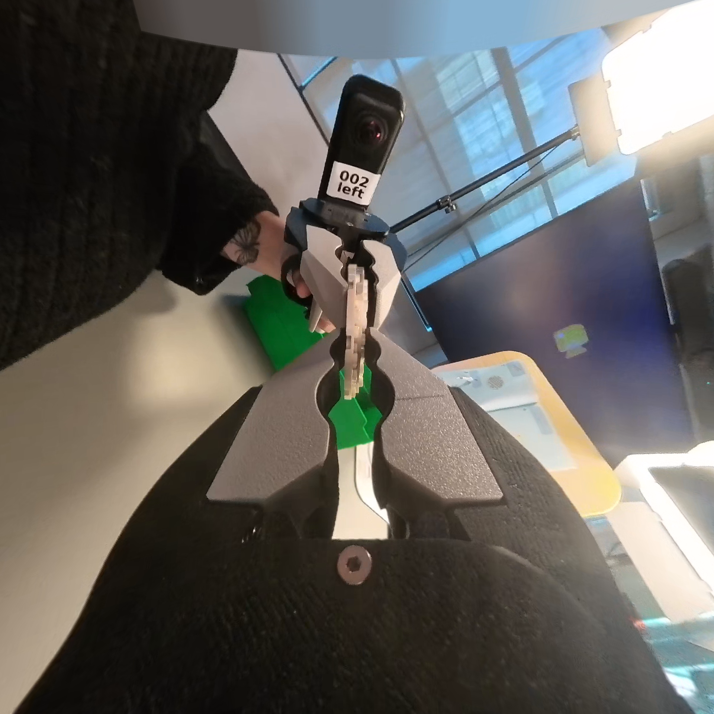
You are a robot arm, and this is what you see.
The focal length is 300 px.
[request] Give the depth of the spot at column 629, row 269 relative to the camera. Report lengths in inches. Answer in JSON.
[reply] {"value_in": 51.3}
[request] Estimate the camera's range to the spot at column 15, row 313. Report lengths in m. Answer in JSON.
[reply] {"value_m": 0.137}
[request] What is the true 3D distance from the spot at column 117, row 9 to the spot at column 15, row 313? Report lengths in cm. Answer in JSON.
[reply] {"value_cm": 13.5}
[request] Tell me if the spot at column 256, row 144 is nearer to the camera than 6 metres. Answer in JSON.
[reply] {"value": true}
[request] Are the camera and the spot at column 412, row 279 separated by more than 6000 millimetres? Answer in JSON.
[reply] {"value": false}
